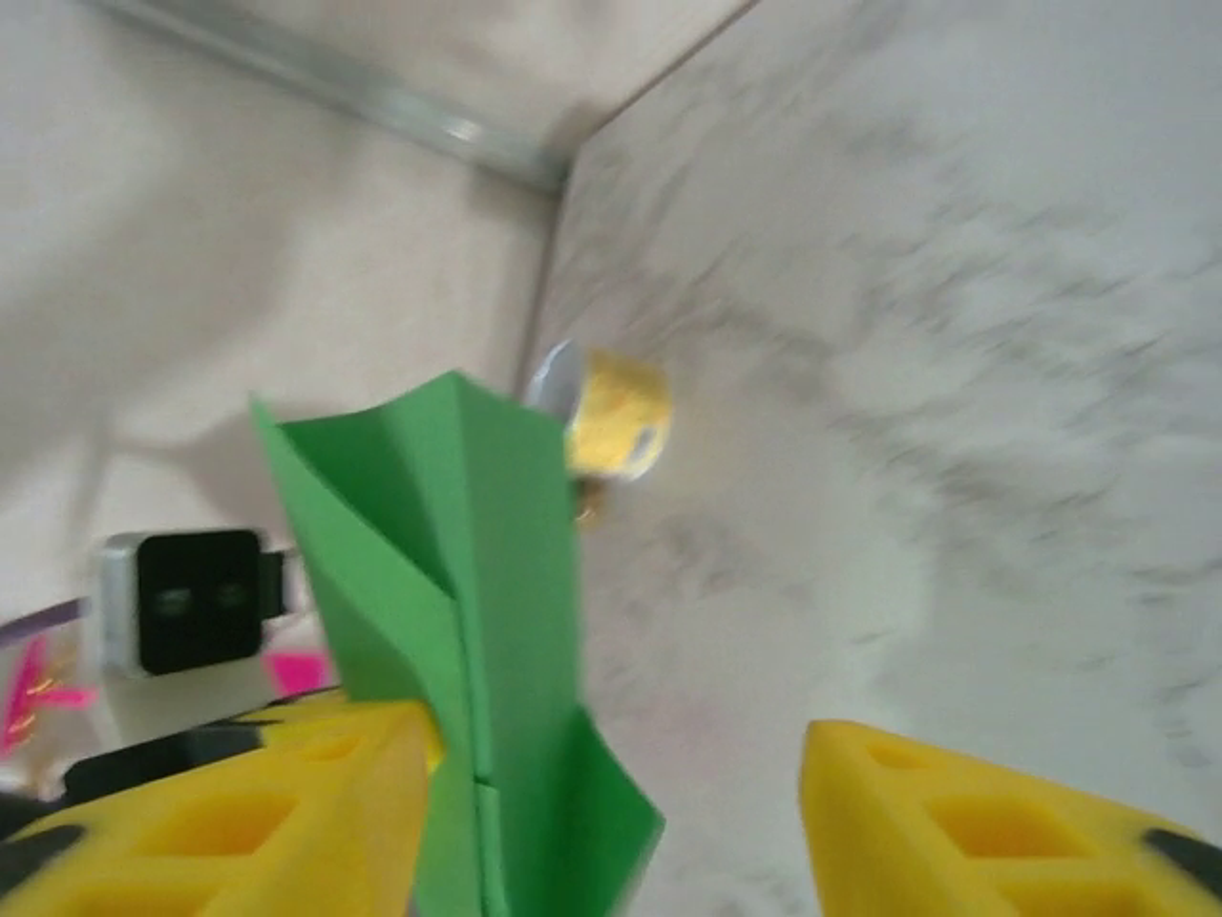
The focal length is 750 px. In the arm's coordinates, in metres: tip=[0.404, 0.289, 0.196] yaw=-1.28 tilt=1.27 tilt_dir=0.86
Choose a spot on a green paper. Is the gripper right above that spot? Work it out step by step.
Green paper: pixel (430, 505)
Spot straight below the gripper: right of the image
Error right in the image ≈ -0.079 m
Error up in the image ≈ 0.067 m
Image right, in the arm's axes = (cos(yaw), sin(yaw)) = (cos(-1.28), sin(-1.28)) = (0.287, -0.958)
Image up, in the arm's axes = (-sin(yaw), cos(yaw)) = (0.958, 0.287)
Move = error right × image right + error up × image up = -0.079 × (0.287, -0.958) + 0.067 × (0.958, 0.287) = (0.042, 0.095) m
Target = tip + move = (0.404, 0.289) + (0.042, 0.095) = (0.446, 0.384) m
Length of the move = √(0.042² + 0.095²) = 0.104 m
Lined up (within 0.02 m)? 0.104 ≥ 0.02, so no
